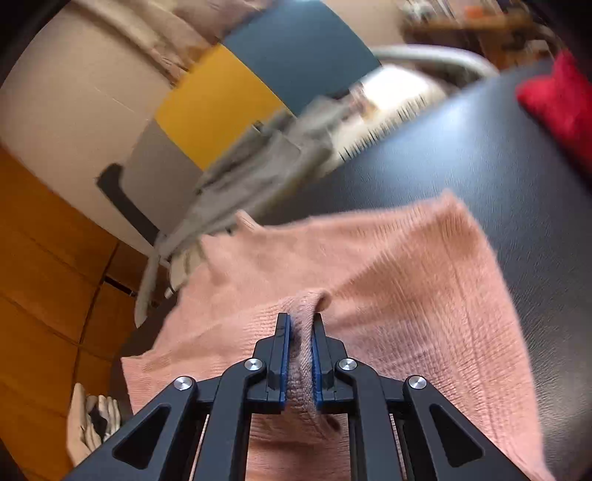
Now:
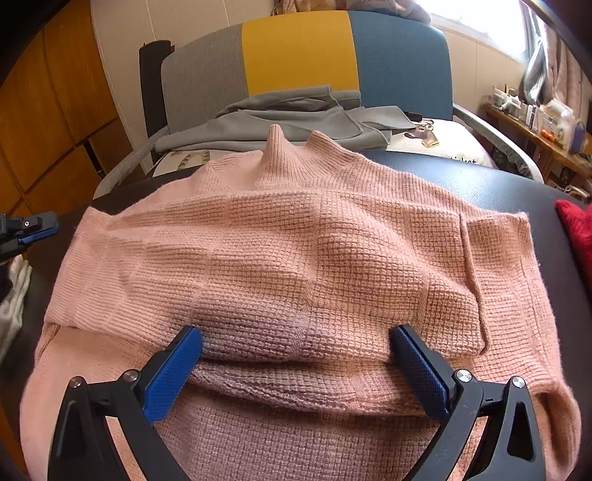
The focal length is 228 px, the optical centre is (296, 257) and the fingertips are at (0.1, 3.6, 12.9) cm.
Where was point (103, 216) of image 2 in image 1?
[136, 362]
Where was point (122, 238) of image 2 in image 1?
[159, 378]
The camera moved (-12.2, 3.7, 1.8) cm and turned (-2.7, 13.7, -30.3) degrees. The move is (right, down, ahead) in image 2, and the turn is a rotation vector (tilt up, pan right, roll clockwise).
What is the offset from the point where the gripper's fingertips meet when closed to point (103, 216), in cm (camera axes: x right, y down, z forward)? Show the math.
Match in image 1: (136, 362)
Lens distortion: too large to triangulate
Estimated depth ≈ 19.0 cm
Right of the camera ≈ -22.3 cm
Down from the camera ≈ -4.8 cm
Offset = (right, down, depth) − fingertips = (-22.3, -4.8, 19.0) − (0.1, 3.6, 12.9) = (-22.4, -8.4, 6.1) cm
Would closing now pinch that exact spot? no
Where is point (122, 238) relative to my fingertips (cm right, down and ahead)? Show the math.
Match in image 1: (159, 378)
Lens distortion: too large to triangulate
Estimated depth ≈ 16.5 cm
Right of the camera ≈ -16.1 cm
Down from the camera ≈ -1.7 cm
Offset = (right, down, depth) − fingertips = (-16.1, -1.7, 16.5) − (0.1, 3.6, 12.9) = (-16.2, -5.3, 3.6) cm
Would closing now pinch that exact spot? no
